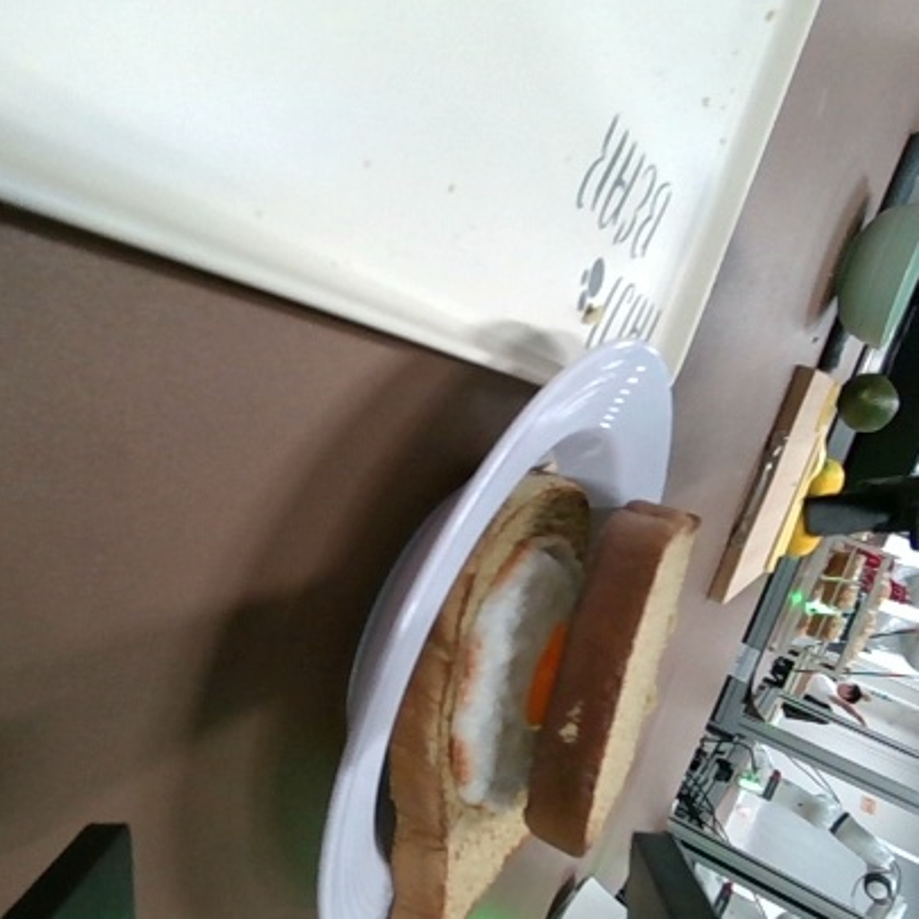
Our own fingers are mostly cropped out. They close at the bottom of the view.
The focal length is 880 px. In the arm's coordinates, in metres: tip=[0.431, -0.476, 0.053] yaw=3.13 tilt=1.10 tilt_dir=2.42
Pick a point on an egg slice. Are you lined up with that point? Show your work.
Egg slice: at (528, 603)
Where the gripper would land, going straight down: (150, 737)
Offset right in the picture ≈ 0.112 m
Offset up in the picture ≈ -0.033 m, ignoring height (the point only appears above the landing spot because of the viewpoint)
Picture right, in the arm's axes = (cos(yaw), sin(yaw)) = (cos(3.13), sin(3.13)) = (-1.000, 0.012)
Picture up, in the arm's axes = (-sin(yaw), cos(yaw)) = (-0.012, -1.000)
Move = offset right · picture right + offset up · picture up = 0.112 · (-1.000, 0.012) + (-0.033) · (-0.012, -1.000) = (-0.112, 0.034) m
Target = tip + move = (0.431, -0.476) + (-0.112, 0.034) = (0.319, -0.442) m
Length of the move = √((-0.112)² + 0.034²) = 0.117 m
Lined up (within 0.02 m)? 0.117 ≥ 0.02, so no
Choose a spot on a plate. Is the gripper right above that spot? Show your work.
Plate: at (598, 422)
Where the gripper would land, going straight down: (150, 737)
Offset right in the picture ≈ 0.166 m
Offset up in the picture ≈ 0.001 m
Picture right, in the arm's axes = (cos(yaw), sin(yaw)) = (cos(3.13), sin(3.13)) = (-1.000, 0.012)
Picture up, in the arm's axes = (-sin(yaw), cos(yaw)) = (-0.012, -1.000)
Move = offset right · picture right + offset up · picture up = 0.166 · (-1.000, 0.012) + 0.001 · (-0.012, -1.000) = (-0.166, 0.001) m
Target = tip + move = (0.431, -0.476) + (-0.166, 0.001) = (0.265, -0.475) m
Length of the move = √((-0.166)² + 0.001²) = 0.166 m
Lined up (within 0.02 m)? 0.166 ≥ 0.02, so no
